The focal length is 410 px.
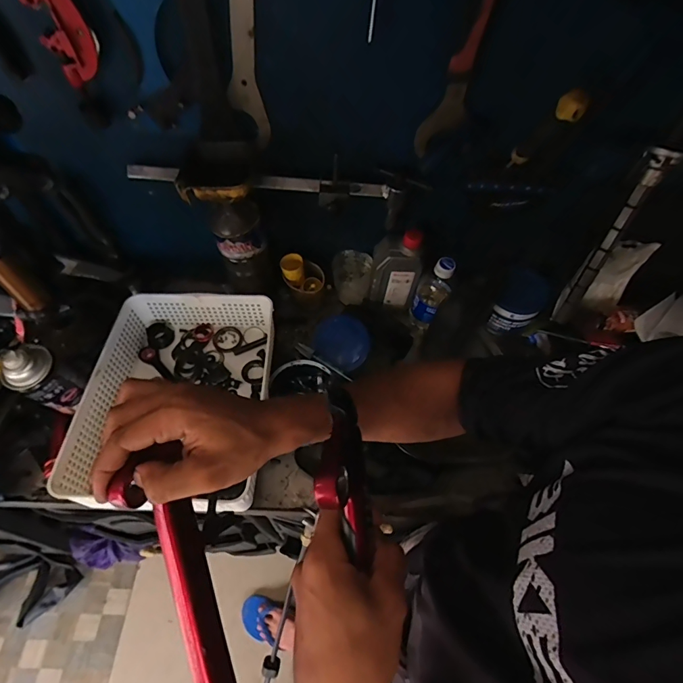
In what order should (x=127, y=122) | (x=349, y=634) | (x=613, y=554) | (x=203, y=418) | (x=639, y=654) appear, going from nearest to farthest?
(x=639, y=654) → (x=613, y=554) → (x=349, y=634) → (x=203, y=418) → (x=127, y=122)

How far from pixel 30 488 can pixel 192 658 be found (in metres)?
0.446

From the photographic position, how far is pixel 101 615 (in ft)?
4.050

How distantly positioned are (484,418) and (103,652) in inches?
56.30

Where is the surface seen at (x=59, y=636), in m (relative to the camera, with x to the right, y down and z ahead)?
(-0.829, 0.869, 1.193)

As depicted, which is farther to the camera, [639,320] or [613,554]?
[639,320]

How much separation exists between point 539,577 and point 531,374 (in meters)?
0.163

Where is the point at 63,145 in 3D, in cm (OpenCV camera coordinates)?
(-38.1, -26.8, 55.6)

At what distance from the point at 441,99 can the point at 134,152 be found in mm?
413

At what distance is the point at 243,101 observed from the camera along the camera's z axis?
506 mm

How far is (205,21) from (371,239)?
1.203ft

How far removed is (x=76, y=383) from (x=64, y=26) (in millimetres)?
426

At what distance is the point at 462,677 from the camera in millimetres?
300

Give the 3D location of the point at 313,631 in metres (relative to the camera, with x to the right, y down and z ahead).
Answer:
(-0.017, 0.178, 0.248)

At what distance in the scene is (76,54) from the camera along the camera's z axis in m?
0.446

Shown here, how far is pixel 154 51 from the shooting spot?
0.455 meters

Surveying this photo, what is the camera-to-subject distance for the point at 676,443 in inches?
8.57

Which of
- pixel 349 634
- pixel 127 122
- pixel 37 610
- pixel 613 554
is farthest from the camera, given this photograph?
pixel 37 610

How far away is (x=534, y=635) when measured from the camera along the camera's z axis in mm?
243

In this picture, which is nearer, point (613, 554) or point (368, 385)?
point (613, 554)

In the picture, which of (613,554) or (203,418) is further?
(203,418)

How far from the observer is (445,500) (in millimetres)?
609

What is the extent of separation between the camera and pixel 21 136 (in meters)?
0.541
